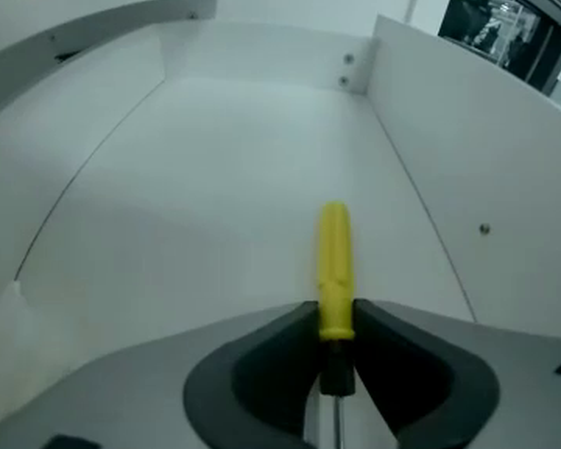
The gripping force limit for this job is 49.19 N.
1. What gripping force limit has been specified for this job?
49.19 N
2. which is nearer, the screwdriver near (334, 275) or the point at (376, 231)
The screwdriver near (334, 275) sits closer.
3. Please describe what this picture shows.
A black two-fingered gripper holds a tool with a yellow handle and a thin metal shaft in front of a white, panelled surface with raised sides.
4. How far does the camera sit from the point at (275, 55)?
The camera is 10.0 inches from the point at (275, 55).
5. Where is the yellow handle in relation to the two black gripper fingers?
The yellow handle is between the tips of the two black gripper fingers.
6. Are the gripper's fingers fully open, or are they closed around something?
Closed around something
